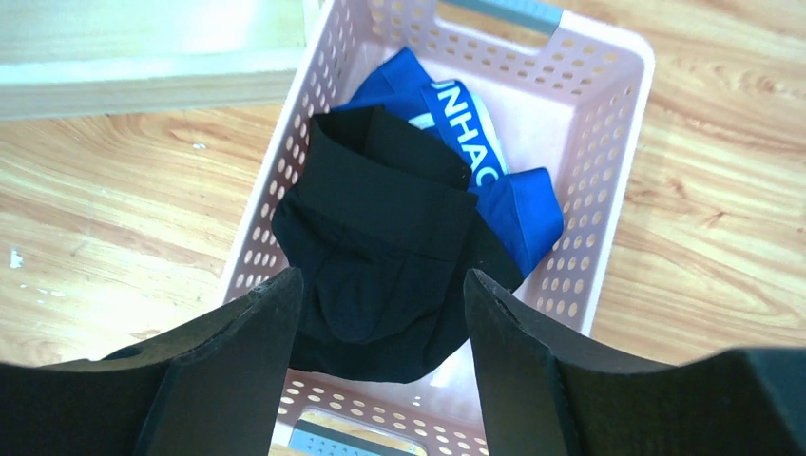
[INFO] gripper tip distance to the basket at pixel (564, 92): 25.0cm
